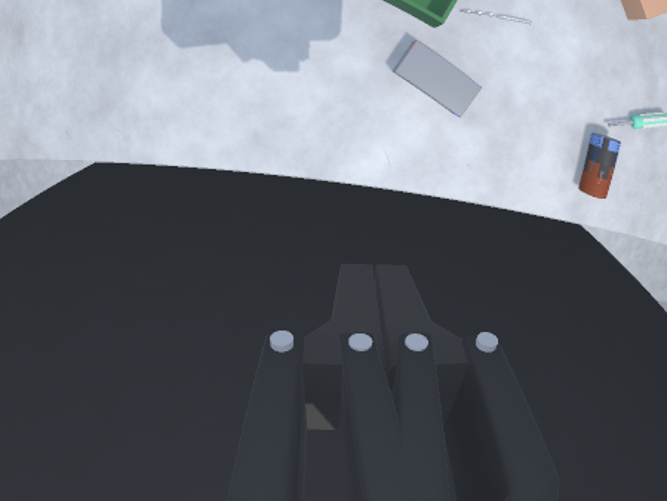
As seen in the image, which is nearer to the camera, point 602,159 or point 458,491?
point 458,491

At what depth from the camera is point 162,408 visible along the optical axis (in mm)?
342

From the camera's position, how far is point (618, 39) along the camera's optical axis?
220 millimetres

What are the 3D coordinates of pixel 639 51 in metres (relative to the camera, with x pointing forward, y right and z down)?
(0.220, 0.313, -0.207)

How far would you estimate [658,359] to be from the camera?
18.05 inches

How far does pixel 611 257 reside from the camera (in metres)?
0.84

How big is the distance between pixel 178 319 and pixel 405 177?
1.221ft

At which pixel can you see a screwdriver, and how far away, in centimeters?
(645, 120), 24.2 centimeters

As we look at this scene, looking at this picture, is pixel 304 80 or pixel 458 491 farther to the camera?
pixel 304 80

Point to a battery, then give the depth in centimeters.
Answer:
(599, 165), 26.2 centimeters

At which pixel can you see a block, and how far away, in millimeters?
(648, 0), 169 millimeters

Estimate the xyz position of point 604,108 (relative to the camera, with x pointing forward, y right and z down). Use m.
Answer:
(0.259, 0.272, -0.144)

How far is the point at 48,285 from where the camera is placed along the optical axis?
477mm

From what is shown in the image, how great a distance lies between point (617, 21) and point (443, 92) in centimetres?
21.8

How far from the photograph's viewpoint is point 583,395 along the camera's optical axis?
401 millimetres

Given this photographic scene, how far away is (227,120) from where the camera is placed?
0.987ft

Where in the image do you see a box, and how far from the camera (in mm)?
[436, 77], 247 mm

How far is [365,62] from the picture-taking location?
269 millimetres

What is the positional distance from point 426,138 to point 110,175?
1.02 meters

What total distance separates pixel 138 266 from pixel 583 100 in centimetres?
69.3
